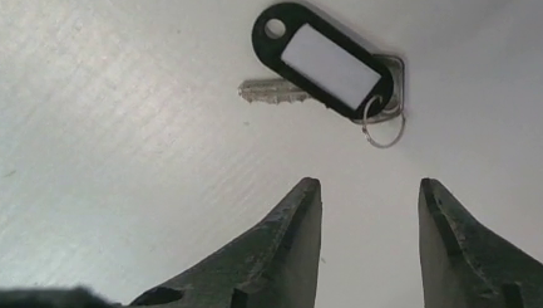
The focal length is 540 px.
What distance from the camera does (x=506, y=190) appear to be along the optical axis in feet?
0.64

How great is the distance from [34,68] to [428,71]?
120mm

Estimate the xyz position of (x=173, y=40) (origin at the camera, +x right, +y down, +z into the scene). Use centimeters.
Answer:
(-2.8, -3.4, 16.7)

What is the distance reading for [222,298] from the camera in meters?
0.07

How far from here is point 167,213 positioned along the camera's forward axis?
201 mm

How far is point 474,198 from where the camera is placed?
0.647 ft

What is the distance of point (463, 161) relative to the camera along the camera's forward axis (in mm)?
189

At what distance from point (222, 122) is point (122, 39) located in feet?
0.13

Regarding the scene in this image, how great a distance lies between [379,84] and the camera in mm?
171

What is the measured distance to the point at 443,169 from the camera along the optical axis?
7.50 inches

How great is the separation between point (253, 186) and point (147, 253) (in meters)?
0.05

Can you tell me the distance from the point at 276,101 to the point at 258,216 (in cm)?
4.8

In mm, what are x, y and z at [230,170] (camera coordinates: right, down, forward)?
(-13, 5, 191)

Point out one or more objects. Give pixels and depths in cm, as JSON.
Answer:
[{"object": "black tag", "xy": [325, 69], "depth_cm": 16.9}]

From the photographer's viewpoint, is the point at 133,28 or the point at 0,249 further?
the point at 0,249

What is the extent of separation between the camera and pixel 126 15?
16.4 centimetres

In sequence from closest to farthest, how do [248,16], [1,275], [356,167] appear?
[248,16] → [356,167] → [1,275]

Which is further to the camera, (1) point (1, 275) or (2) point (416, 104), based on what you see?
(1) point (1, 275)
